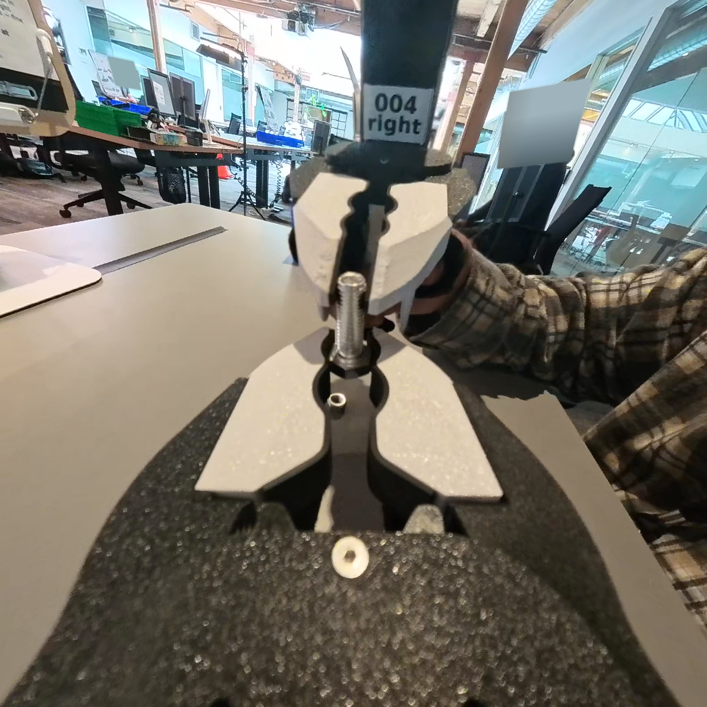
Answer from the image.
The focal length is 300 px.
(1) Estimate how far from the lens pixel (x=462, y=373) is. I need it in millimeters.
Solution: 350 millimeters
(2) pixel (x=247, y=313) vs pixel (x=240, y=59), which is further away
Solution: pixel (x=240, y=59)
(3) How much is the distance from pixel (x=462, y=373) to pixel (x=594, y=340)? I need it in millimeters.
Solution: 145 millimeters
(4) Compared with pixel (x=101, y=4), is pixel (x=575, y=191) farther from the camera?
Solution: no
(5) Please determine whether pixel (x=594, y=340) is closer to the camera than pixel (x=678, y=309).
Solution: no
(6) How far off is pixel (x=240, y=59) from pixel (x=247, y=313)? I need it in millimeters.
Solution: 3097 millimeters
